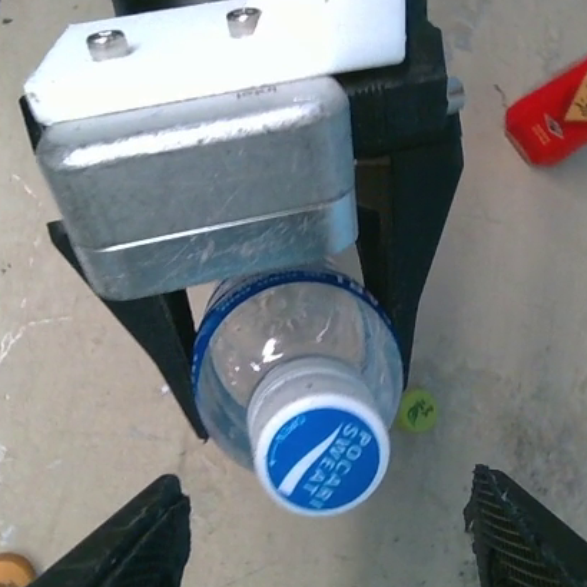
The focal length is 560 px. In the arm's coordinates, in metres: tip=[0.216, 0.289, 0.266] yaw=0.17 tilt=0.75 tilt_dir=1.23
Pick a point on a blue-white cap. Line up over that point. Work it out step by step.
Blue-white cap: at (322, 455)
Where the gripper would land: (284, 482)
Gap right in the image ≈ 0.007 m
Gap up in the image ≈ 0.006 m
Image right, in the arm's axes = (cos(yaw), sin(yaw)) = (cos(0.17), sin(0.17)) = (0.986, 0.169)
Image up, in the arm's axes = (-sin(yaw), cos(yaw)) = (-0.169, 0.986)
Move = gap right * image right + gap up * image up = 0.007 * (0.986, 0.169) + 0.006 * (-0.169, 0.986) = (0.006, 0.007) m
New position = tip + move = (0.216, 0.289) + (0.006, 0.007) = (0.222, 0.296) m
Distance to move = sqrt(0.006^2 + 0.007^2) = 0.009 m
Lined up already (within 0.02 m)? 0.009 < 0.02, so yes
